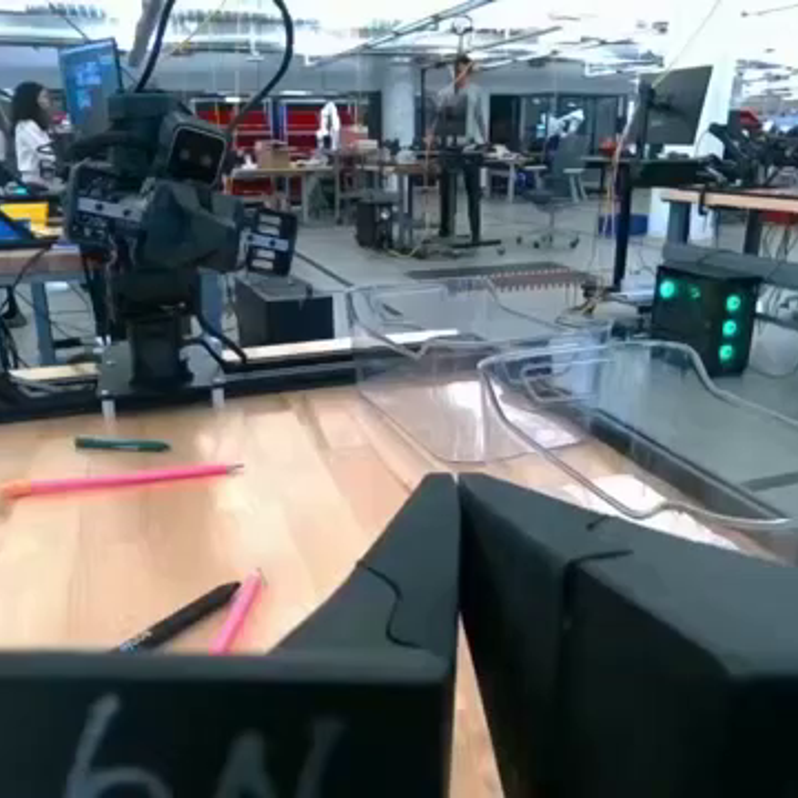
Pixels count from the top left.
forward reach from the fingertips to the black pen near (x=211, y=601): 25.0 cm.
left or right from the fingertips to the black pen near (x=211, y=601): Left.
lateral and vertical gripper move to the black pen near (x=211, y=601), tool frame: Left by 11.4 cm, down by 20.5 cm.
